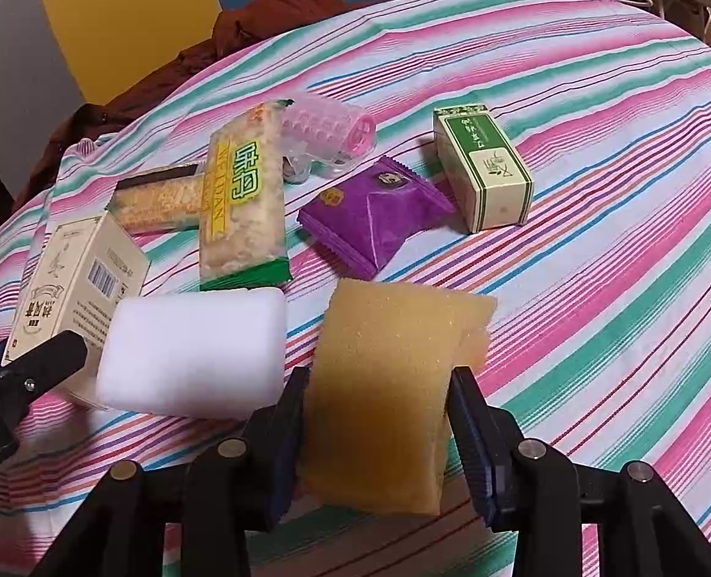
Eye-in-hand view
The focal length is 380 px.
| the surface at 226,321 depth from viewpoint (cm) | 15.7 |
| the yellow sponge seen at 387,394 depth estimate (cm) | 10.5 |
| the small green box seen at 482,168 to the yellow sponge seen at 387,394 dist (cm) | 11.4 |
| the striped cloth seen at 656,229 depth value (cm) | 15.8 |
| farther from lens, the surface at 361,360 or the pink roller seen at 329,135 | pink roller seen at 329,135 |
